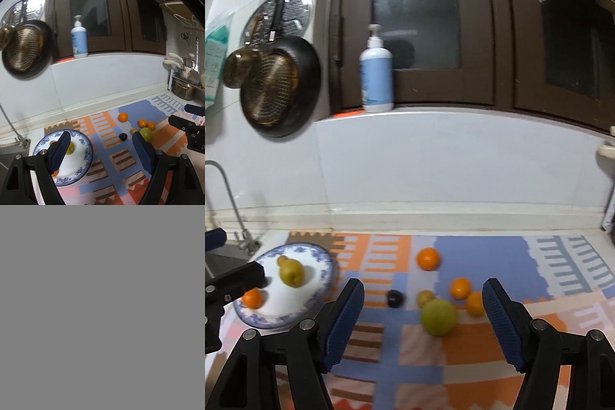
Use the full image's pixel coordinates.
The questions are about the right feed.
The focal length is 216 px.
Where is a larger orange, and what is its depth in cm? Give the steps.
Location: (428, 258)
Opposite edges: (416, 259), (441, 259)
Apparent span = 441 - 416 = 25 px
Real span: about 4.2 cm
Distance = focal length * real span / apparent span = 216 * 4.2 / 25 = 36.3 cm
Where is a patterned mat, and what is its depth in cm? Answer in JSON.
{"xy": [472, 346], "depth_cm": 23.8}
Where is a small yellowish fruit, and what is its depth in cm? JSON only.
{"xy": [425, 296], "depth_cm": 28.8}
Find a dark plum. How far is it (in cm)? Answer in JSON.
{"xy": [395, 297], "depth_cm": 28.8}
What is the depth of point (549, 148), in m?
0.375
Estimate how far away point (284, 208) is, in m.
0.461
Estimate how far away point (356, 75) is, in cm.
36.5
